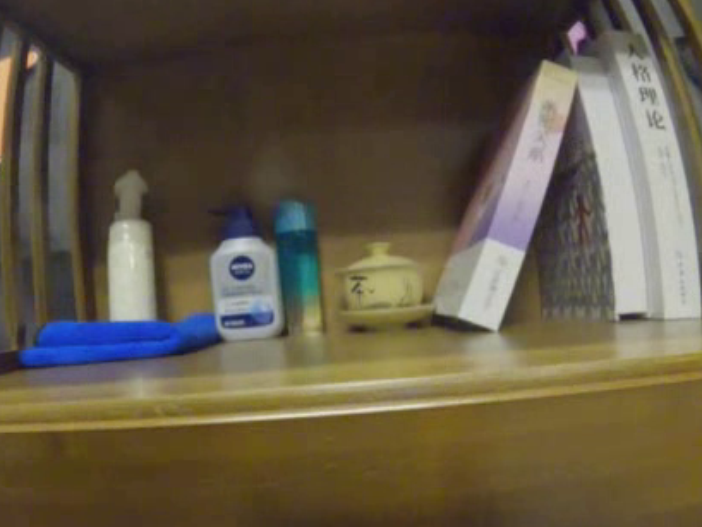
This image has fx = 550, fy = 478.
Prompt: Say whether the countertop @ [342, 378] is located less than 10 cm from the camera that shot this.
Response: Nope

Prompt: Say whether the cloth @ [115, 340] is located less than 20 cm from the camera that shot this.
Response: Nope

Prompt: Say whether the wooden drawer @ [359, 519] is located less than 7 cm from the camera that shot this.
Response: Nope

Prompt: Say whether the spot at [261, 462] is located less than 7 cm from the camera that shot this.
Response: Nope

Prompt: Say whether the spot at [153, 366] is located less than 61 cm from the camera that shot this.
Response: Yep

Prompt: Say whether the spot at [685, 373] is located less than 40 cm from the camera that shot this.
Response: Yep

